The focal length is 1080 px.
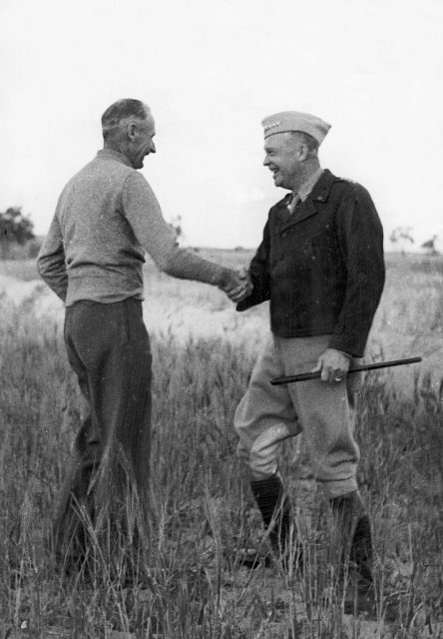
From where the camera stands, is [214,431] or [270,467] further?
[214,431]

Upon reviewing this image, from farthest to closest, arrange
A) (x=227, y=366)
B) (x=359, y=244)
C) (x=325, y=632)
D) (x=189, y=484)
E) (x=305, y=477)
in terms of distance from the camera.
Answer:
(x=227, y=366) → (x=305, y=477) → (x=189, y=484) → (x=359, y=244) → (x=325, y=632)

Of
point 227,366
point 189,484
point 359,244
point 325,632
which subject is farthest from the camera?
point 227,366

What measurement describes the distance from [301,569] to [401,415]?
6.30 feet

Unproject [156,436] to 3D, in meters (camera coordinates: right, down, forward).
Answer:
(-0.29, 0.52, 4.77)

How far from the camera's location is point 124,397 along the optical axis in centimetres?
379

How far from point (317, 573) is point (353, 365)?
81 centimetres

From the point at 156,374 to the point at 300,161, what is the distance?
2508mm

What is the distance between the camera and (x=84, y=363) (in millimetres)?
3863

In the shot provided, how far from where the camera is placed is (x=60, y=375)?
21.5ft

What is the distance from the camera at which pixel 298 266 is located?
3799 mm

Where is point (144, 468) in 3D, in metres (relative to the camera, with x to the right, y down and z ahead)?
(-0.28, 0.54, 3.92)

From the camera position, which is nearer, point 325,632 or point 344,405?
point 325,632

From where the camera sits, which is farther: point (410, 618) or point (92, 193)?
point (92, 193)

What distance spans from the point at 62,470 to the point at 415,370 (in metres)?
2.78

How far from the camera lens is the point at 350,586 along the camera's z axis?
362cm

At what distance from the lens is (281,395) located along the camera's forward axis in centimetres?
395

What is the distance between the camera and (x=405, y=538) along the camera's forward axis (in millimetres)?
4172

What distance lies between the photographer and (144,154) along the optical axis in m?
3.90

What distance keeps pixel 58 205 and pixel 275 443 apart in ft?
3.94

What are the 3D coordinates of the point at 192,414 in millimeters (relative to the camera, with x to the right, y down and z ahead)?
(-146, 473, 5340)

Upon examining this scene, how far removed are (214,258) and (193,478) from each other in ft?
20.3

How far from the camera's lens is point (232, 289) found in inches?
157
